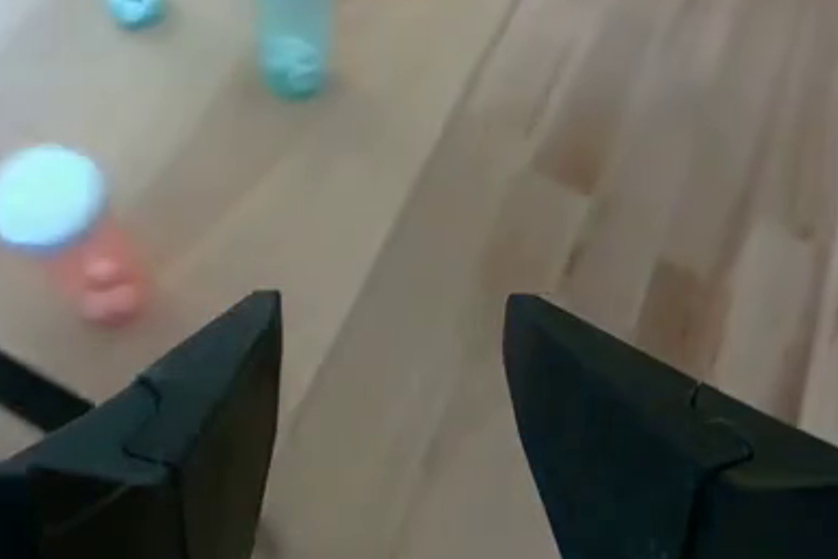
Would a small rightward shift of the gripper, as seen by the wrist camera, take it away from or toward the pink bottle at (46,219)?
Away from

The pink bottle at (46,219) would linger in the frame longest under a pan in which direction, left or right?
Left

